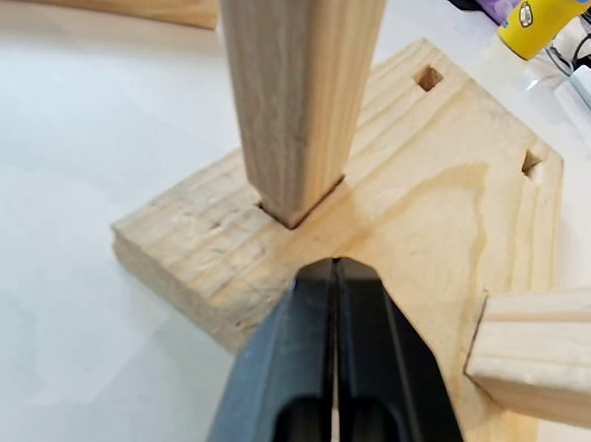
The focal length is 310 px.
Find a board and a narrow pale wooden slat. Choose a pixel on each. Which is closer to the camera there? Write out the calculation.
Board: pixel (446, 201), depth ≈ 13.9 cm
Narrow pale wooden slat: pixel (560, 357), depth ≈ 8.7 cm
Comparison: 8.7 < 13.9
Closer to the camera: narrow pale wooden slat
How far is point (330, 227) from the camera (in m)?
0.112
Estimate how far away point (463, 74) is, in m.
0.195
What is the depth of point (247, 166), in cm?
9.2
